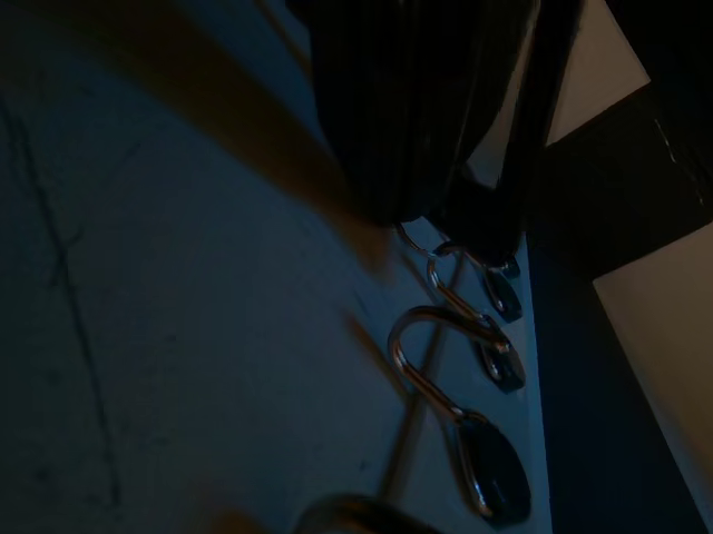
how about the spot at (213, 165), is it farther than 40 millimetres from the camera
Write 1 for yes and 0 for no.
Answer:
1
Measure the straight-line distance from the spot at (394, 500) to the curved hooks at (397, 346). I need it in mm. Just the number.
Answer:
26
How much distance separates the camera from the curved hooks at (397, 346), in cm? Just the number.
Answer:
7.9
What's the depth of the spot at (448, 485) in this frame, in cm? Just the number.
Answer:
7.3
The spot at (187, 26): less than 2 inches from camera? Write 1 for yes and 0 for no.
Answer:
0
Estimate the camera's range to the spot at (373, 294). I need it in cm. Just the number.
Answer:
8.9
